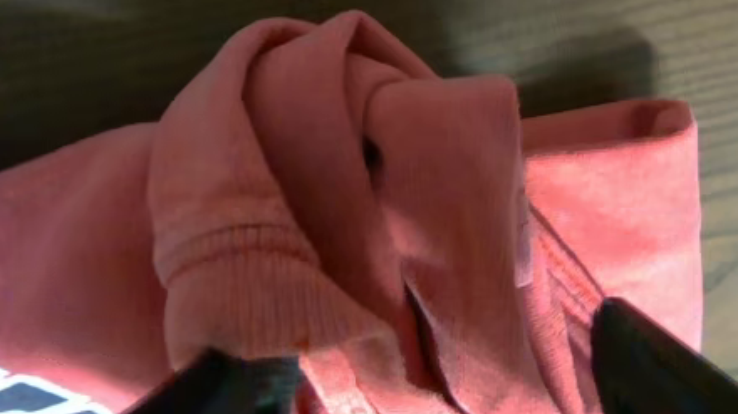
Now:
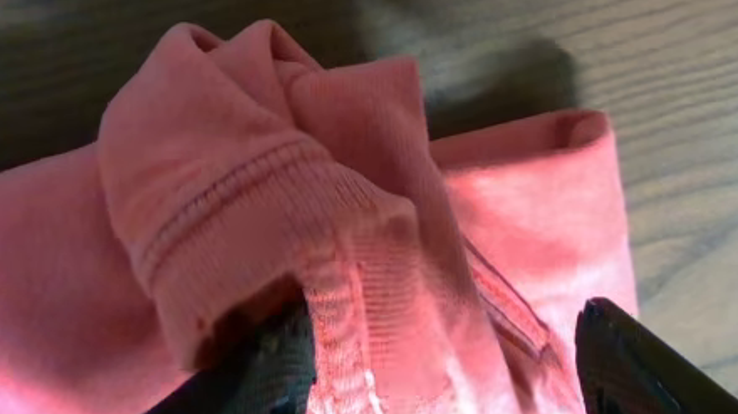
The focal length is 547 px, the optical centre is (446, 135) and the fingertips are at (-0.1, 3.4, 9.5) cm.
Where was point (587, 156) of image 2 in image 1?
[670, 146]
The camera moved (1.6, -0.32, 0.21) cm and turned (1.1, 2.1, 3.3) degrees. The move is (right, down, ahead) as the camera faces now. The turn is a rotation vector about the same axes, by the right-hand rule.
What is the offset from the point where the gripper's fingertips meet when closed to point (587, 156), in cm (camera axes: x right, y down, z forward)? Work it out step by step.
In image 1: (670, 146)
Lens distortion: small
With the camera's turn undone = (670, 146) rotated by (-1.1, -2.1, -3.3) degrees = (648, 144)
Disparity in x = 648 − 587 = 61 px
Pixels from centre = 648 − 446 = 202 px
Depth = (focal length × move right − pixels from centre × move ahead) ÷ disparity = (547 × 1.6 − 202 × 0.21) ÷ 61 = (875.2 − 42.42) ÷ 61 = 832.78 ÷ 61 = 13.7 cm
Right of the camera = (x − centre x) × depth ÷ focal length = (587 − 446) × 13.7 ÷ 547 = 3.5 cm
Down from the camera = (y − centre y) × depth ÷ focal length = (156 − 135) × 13.7 ÷ 547 = 0.5 cm
From the fingertips = (right, down, depth) − fingertips = (3.5, 0.5, 13.7) − (-0.1, 3.4, 9.5) = (3.6, -2.9, 4.2) cm
Between the fingers? no
